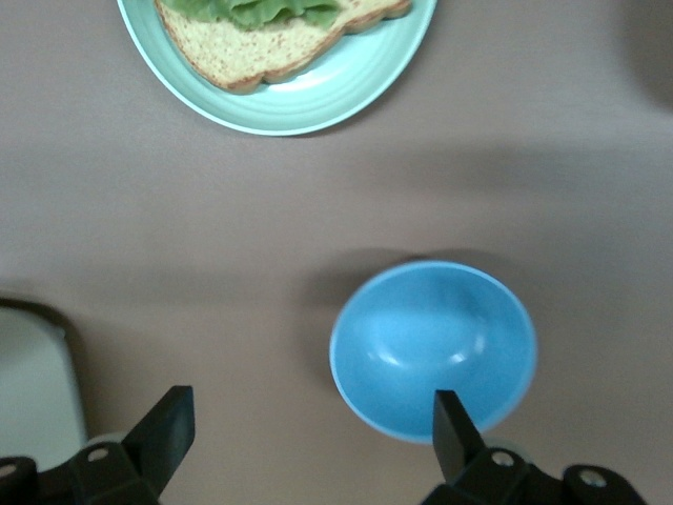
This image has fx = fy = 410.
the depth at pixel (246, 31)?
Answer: 0.254 m
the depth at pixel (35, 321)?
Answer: 0.325 m
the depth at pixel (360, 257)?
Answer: 0.314 m
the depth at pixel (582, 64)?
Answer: 0.266 m
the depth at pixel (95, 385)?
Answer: 0.364 m
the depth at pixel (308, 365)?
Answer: 0.343 m
